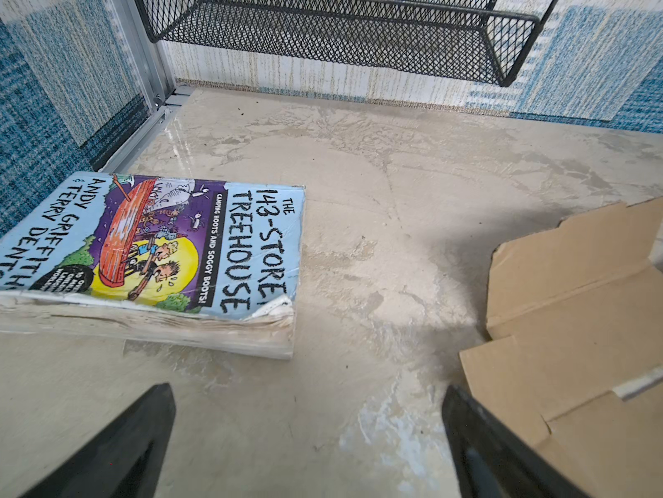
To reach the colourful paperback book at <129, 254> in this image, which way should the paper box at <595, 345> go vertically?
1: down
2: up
2: up
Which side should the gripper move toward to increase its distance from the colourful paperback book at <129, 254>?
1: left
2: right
2: right
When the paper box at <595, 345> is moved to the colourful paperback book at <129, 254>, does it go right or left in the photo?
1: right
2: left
2: left
